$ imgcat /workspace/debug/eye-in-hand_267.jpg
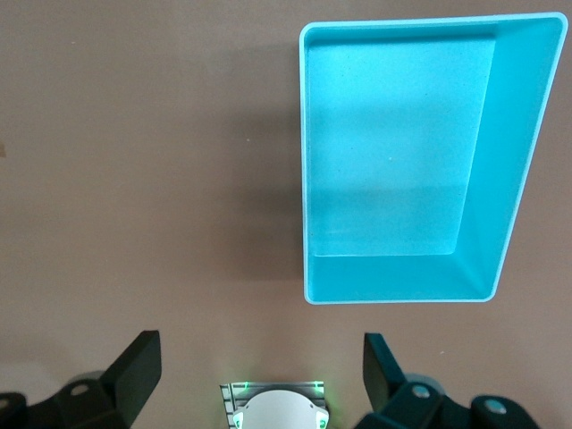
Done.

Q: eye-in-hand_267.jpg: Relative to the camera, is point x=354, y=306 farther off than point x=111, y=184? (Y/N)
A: Y
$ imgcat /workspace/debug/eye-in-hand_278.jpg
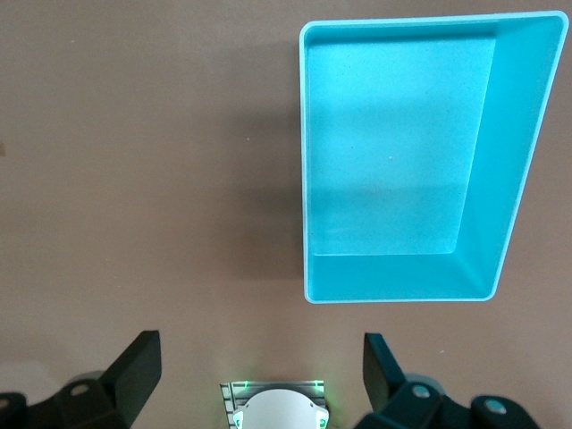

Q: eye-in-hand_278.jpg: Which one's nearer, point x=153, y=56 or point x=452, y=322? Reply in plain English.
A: Point x=153, y=56 is closest.
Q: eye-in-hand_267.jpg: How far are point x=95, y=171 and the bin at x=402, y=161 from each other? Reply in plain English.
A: I'd say 424 mm.
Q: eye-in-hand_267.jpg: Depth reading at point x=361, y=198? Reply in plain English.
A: It's 488 mm away.
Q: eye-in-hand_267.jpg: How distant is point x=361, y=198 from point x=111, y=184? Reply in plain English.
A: That's roughly 355 mm.
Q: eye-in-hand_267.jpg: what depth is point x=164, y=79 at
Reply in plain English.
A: 428 mm.
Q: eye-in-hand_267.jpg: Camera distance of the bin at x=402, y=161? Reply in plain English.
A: About 464 mm.
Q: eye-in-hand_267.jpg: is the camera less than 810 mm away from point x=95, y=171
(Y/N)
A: Y
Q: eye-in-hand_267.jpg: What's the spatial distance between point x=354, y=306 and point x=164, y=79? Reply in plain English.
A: 434 mm
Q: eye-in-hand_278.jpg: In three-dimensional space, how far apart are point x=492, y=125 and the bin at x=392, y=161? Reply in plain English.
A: Somewhere around 122 mm.
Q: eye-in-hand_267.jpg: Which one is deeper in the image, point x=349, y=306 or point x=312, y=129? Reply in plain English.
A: Looks like point x=349, y=306.
